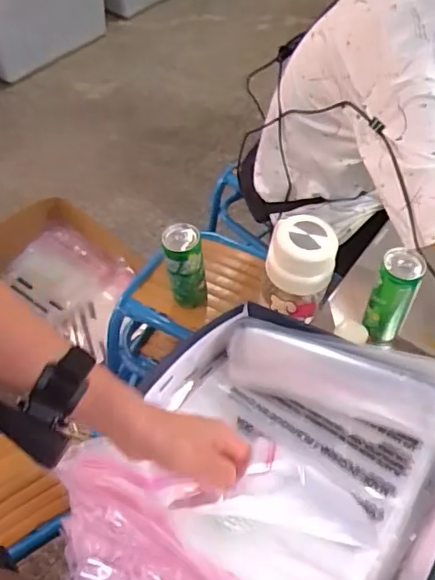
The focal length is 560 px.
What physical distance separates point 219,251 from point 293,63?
1.122ft

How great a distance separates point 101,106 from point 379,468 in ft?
6.635

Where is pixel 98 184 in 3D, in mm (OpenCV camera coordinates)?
(-466, -414, 2244)

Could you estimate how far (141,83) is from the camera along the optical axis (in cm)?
228.6

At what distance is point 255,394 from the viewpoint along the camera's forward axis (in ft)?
2.228

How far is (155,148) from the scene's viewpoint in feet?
7.065

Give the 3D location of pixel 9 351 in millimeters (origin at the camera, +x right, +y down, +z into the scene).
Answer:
(-161, 48, 448)

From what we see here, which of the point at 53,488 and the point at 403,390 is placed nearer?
the point at 403,390

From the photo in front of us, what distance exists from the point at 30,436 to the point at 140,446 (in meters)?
0.089

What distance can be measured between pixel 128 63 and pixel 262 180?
5.018 feet

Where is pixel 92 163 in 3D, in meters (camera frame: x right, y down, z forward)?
(-0.489, -0.496, 2.249)

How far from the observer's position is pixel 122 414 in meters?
0.464

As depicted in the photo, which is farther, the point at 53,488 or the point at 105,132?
the point at 105,132

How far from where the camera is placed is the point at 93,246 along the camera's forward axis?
65.80 inches

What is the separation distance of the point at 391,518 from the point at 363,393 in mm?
131

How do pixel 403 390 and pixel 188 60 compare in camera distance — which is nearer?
pixel 403 390

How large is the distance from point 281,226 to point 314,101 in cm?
23.6

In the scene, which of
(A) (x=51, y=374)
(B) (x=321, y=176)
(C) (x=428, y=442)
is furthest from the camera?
(B) (x=321, y=176)

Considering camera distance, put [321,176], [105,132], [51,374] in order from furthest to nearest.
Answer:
[105,132], [321,176], [51,374]

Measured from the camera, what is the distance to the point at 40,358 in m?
0.453

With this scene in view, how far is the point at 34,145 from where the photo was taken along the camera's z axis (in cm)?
233.8

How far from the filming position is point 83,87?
7.744 ft

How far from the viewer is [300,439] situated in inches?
24.95
